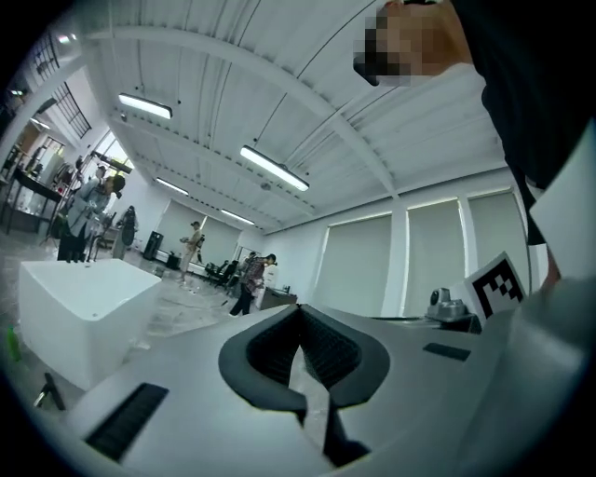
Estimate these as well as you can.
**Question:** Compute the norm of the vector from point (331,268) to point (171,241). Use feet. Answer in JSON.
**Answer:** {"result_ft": 17.6}

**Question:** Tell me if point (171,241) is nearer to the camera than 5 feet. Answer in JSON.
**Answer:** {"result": false}

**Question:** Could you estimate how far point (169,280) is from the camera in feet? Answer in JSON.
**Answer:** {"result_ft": 9.5}

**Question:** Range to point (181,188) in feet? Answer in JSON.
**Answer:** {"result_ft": 11.2}

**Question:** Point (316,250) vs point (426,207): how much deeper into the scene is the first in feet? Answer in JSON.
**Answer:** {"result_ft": 5.0}

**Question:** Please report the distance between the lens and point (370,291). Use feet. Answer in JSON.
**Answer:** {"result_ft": 6.7}

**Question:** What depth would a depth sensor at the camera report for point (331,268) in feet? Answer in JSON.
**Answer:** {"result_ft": 9.3}

